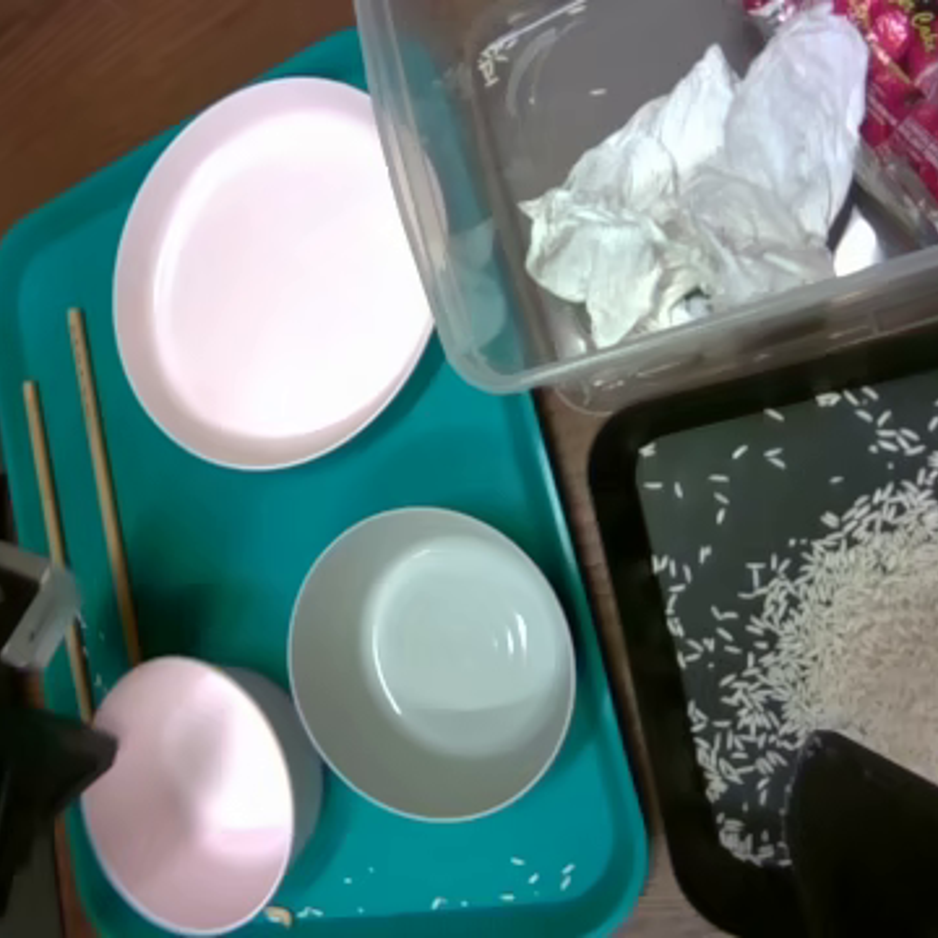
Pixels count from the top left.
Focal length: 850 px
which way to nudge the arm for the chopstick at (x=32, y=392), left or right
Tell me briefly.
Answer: Should be left.
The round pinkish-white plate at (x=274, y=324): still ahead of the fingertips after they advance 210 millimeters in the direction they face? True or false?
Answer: true
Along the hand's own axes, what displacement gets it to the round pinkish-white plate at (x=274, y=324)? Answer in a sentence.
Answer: The gripper should go 54 millimeters left, 38 millimeters down and 332 millimeters forward.
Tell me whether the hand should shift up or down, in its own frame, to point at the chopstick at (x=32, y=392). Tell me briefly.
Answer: It's down in the gripper's frame.
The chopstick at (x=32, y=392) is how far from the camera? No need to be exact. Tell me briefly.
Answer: About 488 millimeters.
